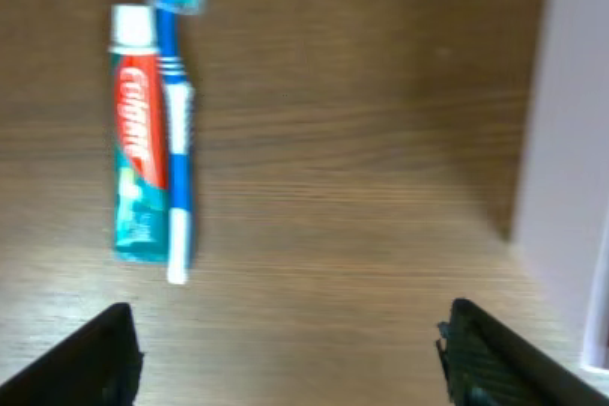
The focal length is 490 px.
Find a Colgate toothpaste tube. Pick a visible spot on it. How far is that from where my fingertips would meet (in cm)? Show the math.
Where the fingertips would meet: at (290, 327), depth: about 9.5 cm
Colgate toothpaste tube: at (139, 140), depth: about 24.9 cm
Forward = object depth - fingertip depth = 24.9 - 9.5 = 15.4 cm
Right of the fingertips: about -7.9 cm
Down from the fingertips: about -4.1 cm
Straight-line distance = sqrt(forward^2 + right^2 + down^2) = sqrt(15.4^2 + (-7.9)^2 + (-4.1)^2) = 17.8 cm
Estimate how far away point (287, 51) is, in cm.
24.5
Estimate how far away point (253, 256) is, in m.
0.280
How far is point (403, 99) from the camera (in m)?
0.243
